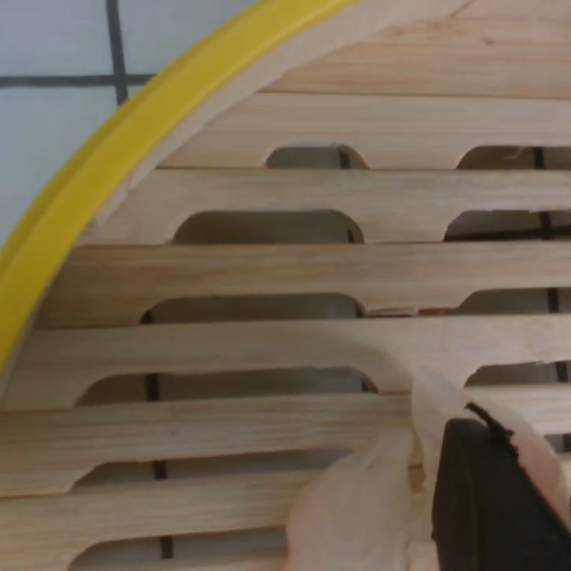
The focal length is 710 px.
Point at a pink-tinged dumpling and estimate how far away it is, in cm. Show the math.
Location: (351, 506)
Edges: (296, 496), (409, 502)
Apparent size = √((409 - 296)² + (502 - 496)²) = 113 px
Real size ≈ 2.2 cm
Distance = focal length × real size / apparent size = 710 × 2.2 / 113 = 13.8 cm
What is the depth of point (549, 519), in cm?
9.0
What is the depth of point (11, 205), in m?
0.159
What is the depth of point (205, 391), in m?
0.137
